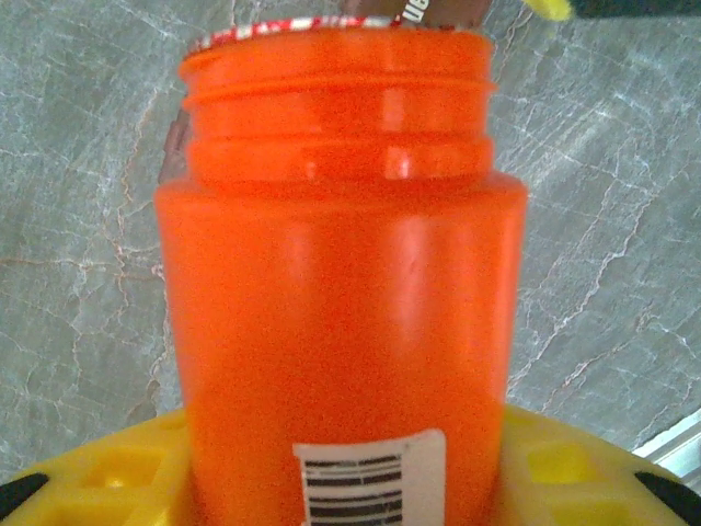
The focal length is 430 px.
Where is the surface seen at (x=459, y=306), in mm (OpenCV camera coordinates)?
(14, 5, 53)

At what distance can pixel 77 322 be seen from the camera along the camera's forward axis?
180 mm

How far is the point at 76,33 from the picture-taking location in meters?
0.140

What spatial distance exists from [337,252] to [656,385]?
233 millimetres

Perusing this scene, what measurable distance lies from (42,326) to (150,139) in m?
0.095

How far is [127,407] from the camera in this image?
19.8 cm

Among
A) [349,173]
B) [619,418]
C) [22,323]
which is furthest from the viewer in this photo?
[619,418]

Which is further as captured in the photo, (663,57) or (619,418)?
(619,418)

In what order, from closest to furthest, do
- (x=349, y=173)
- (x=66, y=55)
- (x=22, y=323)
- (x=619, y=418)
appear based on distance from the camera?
1. (x=349, y=173)
2. (x=66, y=55)
3. (x=22, y=323)
4. (x=619, y=418)

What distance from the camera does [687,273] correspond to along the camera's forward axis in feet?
0.613

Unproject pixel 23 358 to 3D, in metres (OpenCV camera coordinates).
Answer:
(-0.140, 0.041, 0.185)

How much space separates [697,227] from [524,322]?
80mm

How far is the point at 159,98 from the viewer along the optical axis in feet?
0.489

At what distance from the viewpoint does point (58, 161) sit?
0.509ft

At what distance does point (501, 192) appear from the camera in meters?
0.054

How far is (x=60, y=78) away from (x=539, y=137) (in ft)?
0.562

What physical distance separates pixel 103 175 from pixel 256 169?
0.135m

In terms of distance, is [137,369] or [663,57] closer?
[663,57]

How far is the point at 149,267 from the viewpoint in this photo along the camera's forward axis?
0.567 feet

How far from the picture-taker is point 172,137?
0.505 feet

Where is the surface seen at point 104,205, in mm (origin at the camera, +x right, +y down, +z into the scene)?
(-91, -22, 162)

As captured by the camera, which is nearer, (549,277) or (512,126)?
(512,126)

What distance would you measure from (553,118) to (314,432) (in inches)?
6.01
